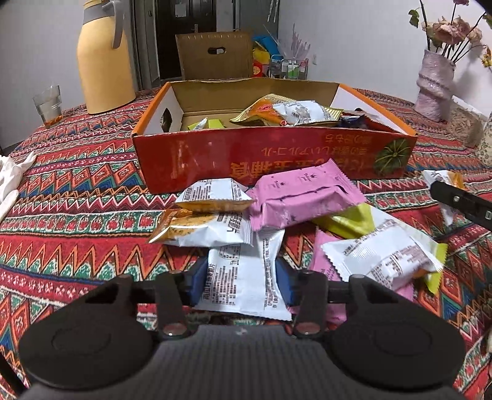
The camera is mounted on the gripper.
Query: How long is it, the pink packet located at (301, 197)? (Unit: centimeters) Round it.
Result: 9
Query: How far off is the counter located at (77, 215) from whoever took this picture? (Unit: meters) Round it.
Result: 0.20
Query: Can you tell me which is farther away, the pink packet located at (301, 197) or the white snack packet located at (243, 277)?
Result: pink packet
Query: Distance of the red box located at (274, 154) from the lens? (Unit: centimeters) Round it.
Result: 21
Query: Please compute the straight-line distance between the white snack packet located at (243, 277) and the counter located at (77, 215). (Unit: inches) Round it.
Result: 8
